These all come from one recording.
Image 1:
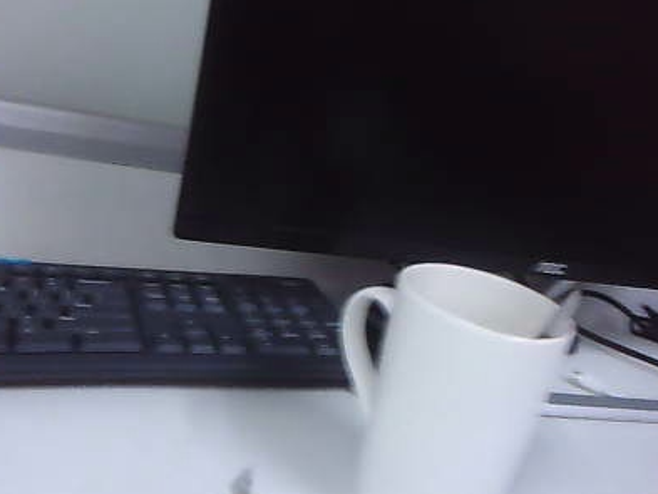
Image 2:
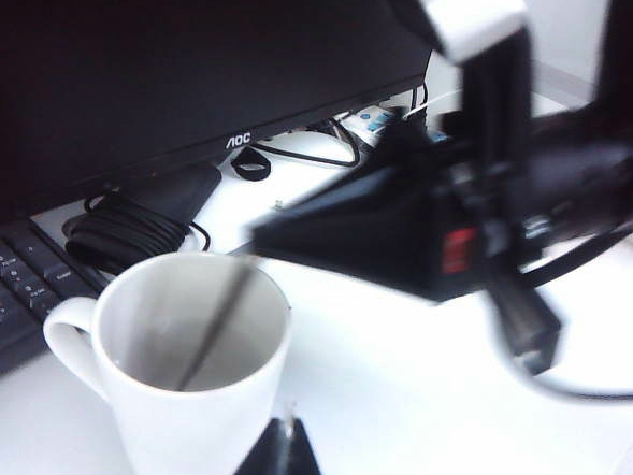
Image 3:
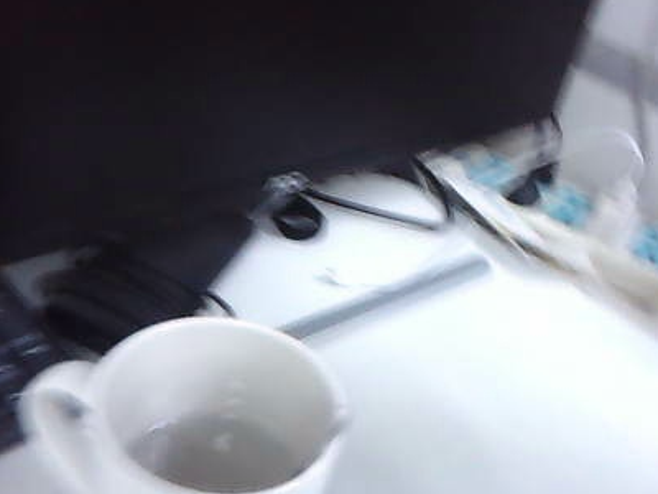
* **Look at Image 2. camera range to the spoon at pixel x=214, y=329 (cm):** 26
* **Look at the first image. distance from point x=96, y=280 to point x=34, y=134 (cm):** 15
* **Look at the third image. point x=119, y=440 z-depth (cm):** 26
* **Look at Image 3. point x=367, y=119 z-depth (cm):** 44
